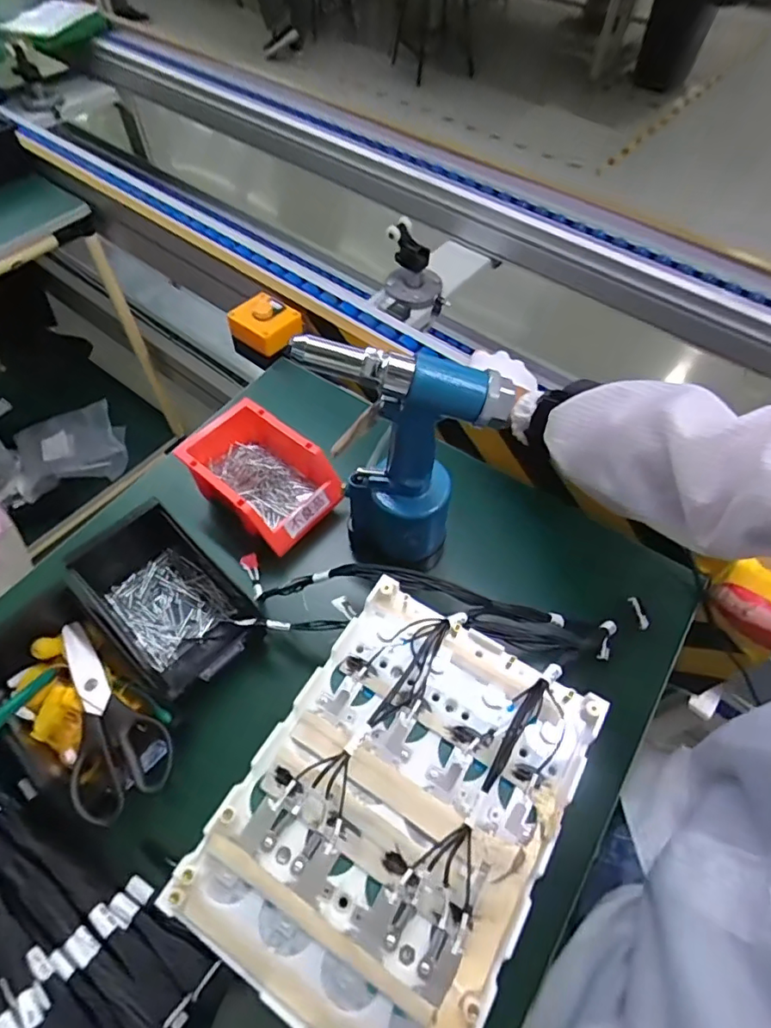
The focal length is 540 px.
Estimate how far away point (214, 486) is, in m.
0.565
